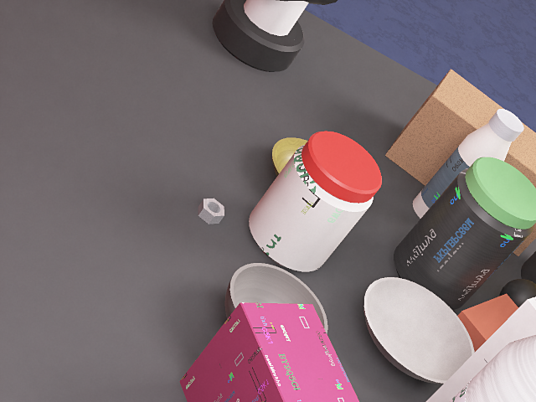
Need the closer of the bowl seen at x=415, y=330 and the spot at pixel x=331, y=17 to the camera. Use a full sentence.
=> Of the bowl seen at x=415, y=330 and the spot at pixel x=331, y=17, the one in front from the camera's view is the bowl seen at x=415, y=330.
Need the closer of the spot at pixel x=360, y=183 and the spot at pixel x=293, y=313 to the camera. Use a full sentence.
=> Of the spot at pixel x=360, y=183 and the spot at pixel x=293, y=313, the one in front from the camera's view is the spot at pixel x=293, y=313.
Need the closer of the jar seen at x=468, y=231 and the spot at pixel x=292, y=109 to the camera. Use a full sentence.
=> Of the jar seen at x=468, y=231 and the spot at pixel x=292, y=109, the one in front from the camera's view is the jar seen at x=468, y=231.
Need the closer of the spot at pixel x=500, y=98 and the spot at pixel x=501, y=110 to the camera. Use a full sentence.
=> Of the spot at pixel x=500, y=98 and the spot at pixel x=501, y=110, the one in front from the camera's view is the spot at pixel x=501, y=110.
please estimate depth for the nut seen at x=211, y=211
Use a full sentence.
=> The z-distance from the camera to the nut seen at x=211, y=211 is 96.7 cm.
